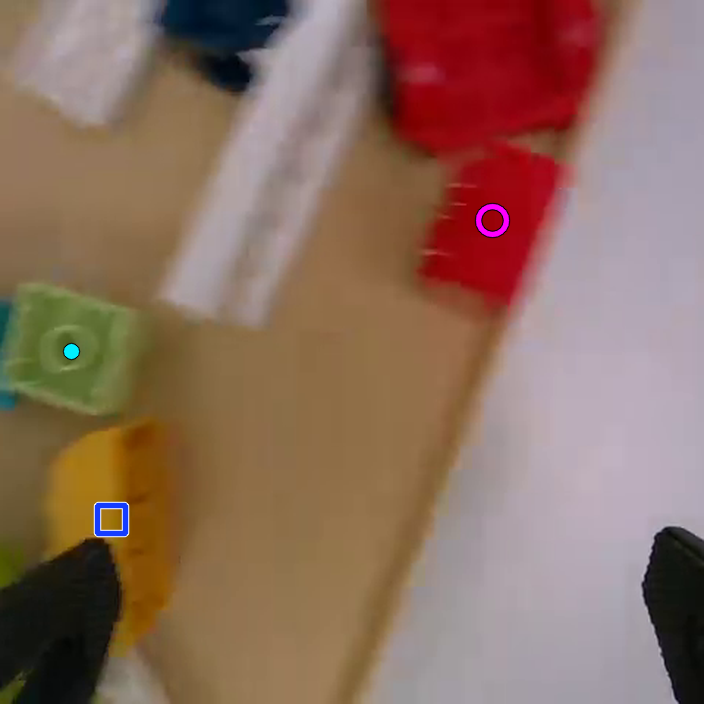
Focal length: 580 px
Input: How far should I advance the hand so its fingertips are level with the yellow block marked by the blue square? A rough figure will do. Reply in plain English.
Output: About 5 centimeters along the axis.
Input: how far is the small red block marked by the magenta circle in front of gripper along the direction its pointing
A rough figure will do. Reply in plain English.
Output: 5 centimeters or so.
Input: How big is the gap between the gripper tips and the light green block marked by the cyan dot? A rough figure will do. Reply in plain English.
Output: I'd put it at 13 centimeters.
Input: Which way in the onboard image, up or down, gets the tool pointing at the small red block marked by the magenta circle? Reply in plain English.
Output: Should be up.
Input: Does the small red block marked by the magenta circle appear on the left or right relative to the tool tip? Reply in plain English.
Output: Right!
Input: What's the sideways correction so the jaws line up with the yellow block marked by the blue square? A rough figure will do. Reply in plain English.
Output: 8 centimeters left.
